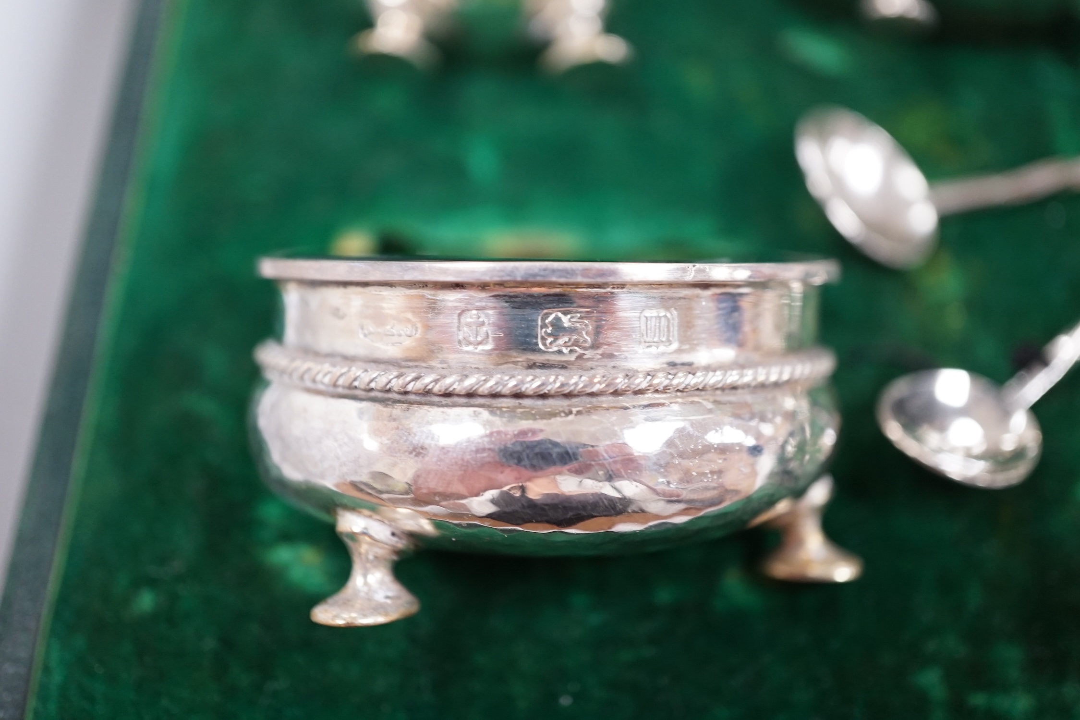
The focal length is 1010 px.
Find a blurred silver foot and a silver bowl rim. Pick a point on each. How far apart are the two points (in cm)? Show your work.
Blurred silver foot: pixel (367, 577), depth ≈ 9.9 cm
Silver bowl rim: pixel (535, 270), depth ≈ 8.9 cm
Offset across the image ≈ 3.4 cm
Depth offset = 9.9 − 8.9 = 1.0 cm
Distance = √(offset across the image² + depth offset²) = √(3.4² + 1.0²) = 3.5 cm
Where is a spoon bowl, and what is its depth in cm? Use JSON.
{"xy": [961, 428], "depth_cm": 12.5}
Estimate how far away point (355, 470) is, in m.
0.094
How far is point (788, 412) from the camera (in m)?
0.100
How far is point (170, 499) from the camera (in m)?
0.121
